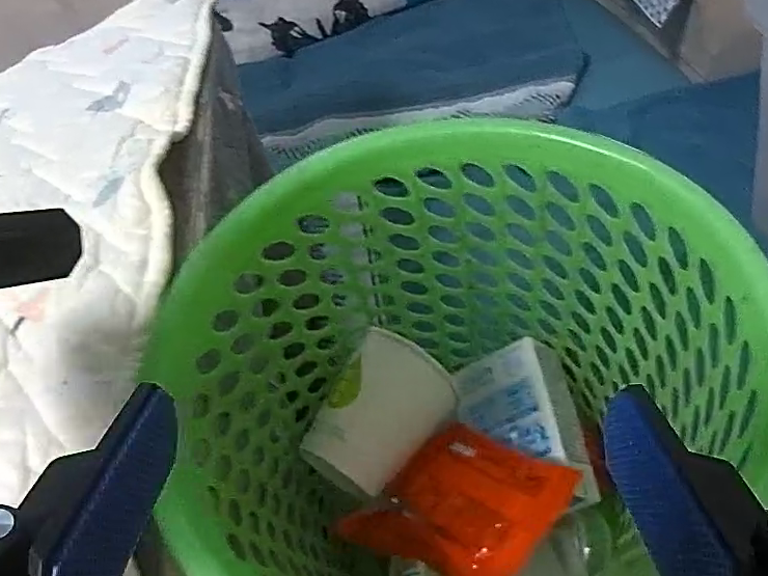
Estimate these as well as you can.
Prompt: I'd like to know the width of the white paper cup. Write numbers in words.
Response: Six centimetres

Prompt: Farther one, the orange snack wrapper or the green basket?
Response: The green basket

Prompt: Roughly how long would you say the white paper cup is? Write numbers in words.
Response: Nine centimetres

Prompt: From this vantage point, how far off is the white paper cup? Write numbers in words.
Response: Thirty-five centimetres

